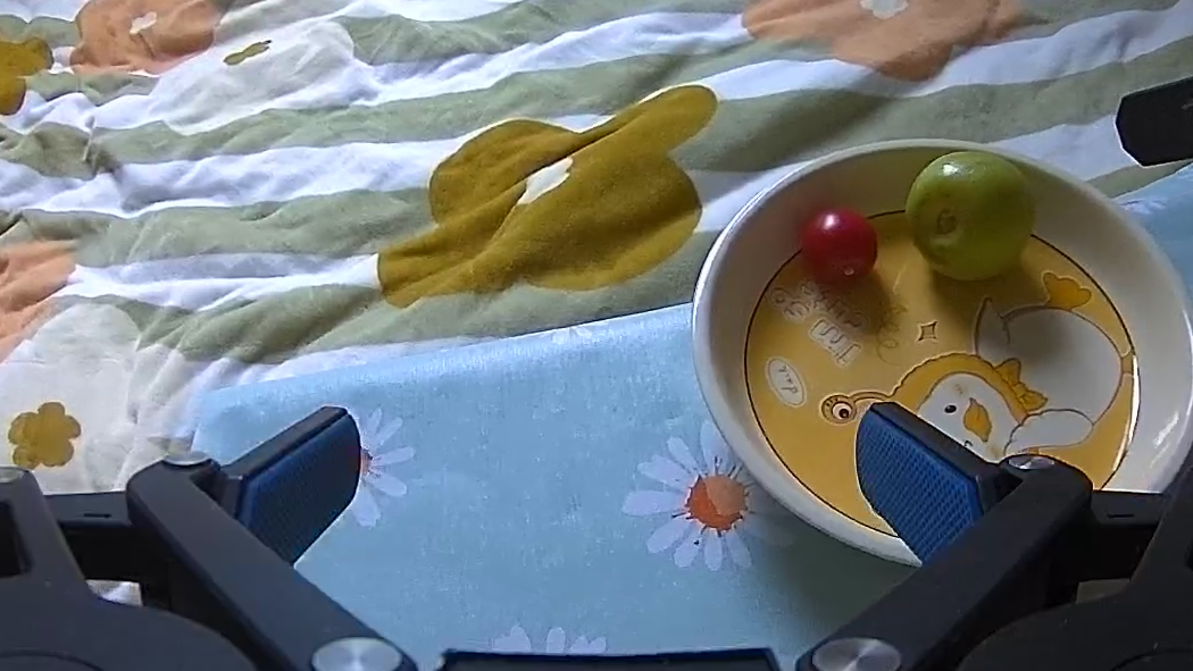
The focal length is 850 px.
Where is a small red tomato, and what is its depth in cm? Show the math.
Location: (840, 242)
Opposite edges: (800, 246), (876, 246)
Apparent size = 876 − 800 = 76 px
Physical size ≈ 3.2 cm
Depth = focal length × physical size / apparent size = 850 × 3.2 / 76 = 35.8 cm
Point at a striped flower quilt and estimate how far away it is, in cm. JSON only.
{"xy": [394, 75], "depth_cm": 86.1}
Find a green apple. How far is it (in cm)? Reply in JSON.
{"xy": [970, 214], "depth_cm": 31.1}
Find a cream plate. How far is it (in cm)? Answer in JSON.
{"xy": [1173, 347], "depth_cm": 26.9}
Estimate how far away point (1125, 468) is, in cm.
25.3
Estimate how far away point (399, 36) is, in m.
0.897
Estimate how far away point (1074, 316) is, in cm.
31.2
